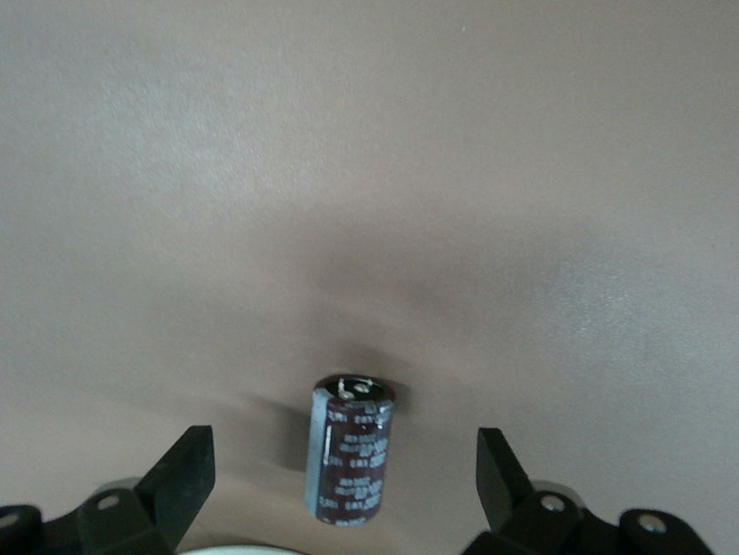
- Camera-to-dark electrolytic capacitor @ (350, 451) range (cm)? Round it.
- 15cm
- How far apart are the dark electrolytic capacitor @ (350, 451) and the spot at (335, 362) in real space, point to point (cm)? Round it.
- 4cm
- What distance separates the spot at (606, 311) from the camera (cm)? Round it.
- 18cm
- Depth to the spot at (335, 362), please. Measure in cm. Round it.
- 18cm
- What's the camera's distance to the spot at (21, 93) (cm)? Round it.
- 16cm
